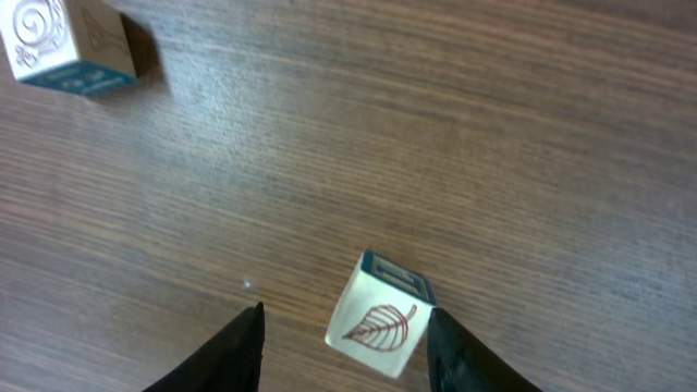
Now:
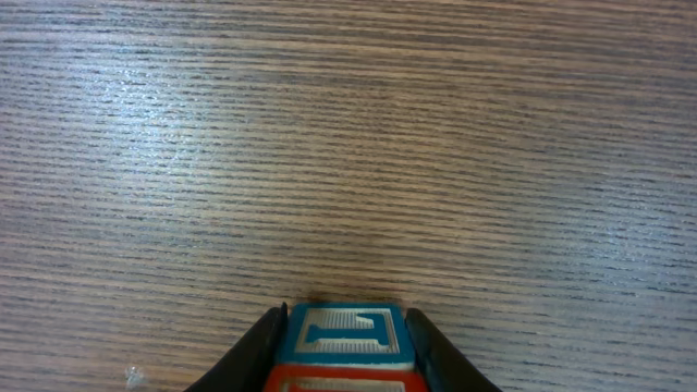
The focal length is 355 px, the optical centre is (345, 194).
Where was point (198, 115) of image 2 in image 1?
[327, 119]
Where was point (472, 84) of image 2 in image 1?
[514, 131]
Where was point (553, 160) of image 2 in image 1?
[560, 192]
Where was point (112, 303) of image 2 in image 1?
[244, 231]
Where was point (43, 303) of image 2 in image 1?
[199, 222]
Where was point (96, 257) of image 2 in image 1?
[240, 199]
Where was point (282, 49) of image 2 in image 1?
[391, 86]
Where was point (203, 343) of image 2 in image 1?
[298, 269]
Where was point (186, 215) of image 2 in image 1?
[305, 183]
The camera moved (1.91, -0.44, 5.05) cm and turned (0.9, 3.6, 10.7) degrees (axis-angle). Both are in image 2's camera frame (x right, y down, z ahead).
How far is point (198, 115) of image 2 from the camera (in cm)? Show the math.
In image 1: (327, 119)
Lens distortion: small
Corrected for the turn = (327, 119) rotated by (-0.9, -3.6, -10.7) degrees = (292, 131)
Disparity in x = 292 - 198 = 94 px
Pixels from centre = 292 - 345 = -53 px
Depth = (focal length * move right - pixels from centre * move ahead) / disparity = (355 * 1.91 - (-53) * 5.05) / 94 = (678.05 - (-267.65)) / 94 = 945.7 / 94 = 10.1 cm
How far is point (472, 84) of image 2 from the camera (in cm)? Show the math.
In image 1: (514, 131)
Lens distortion: small
Corrected for the turn = (514, 131) rotated by (-0.9, -3.6, -10.7) degrees = (474, 111)
Disparity in y = 111 - 84 = 27 px
Pixels from centre = 111 - 194 = -83 px
Depth = (focal length * move down - pixels from centre * move ahead) / disparity = (355 * (-0.44) - (-83) * 5.05) / 27 = (-156.2 - (-419.15)) / 27 = 262.95 / 27 = 9.7 cm
